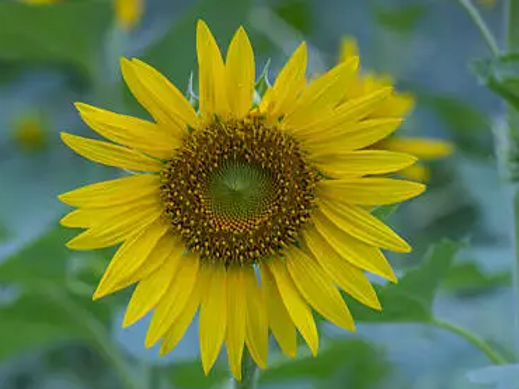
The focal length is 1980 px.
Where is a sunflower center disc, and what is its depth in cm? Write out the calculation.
Location: (239, 191)
Edge pixels: (163, 198), (317, 180)
Apparent size = sqrt((317 - 163)^2 + (198 - 180)^2) = 155 px
Physical size: about 6.9 cm
Distance = focal length * physical size / apparent size = 1980 * 6.9 / 155 = 88.1 cm
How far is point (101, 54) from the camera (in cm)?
133.3
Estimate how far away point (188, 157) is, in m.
0.868
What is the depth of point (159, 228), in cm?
87.2
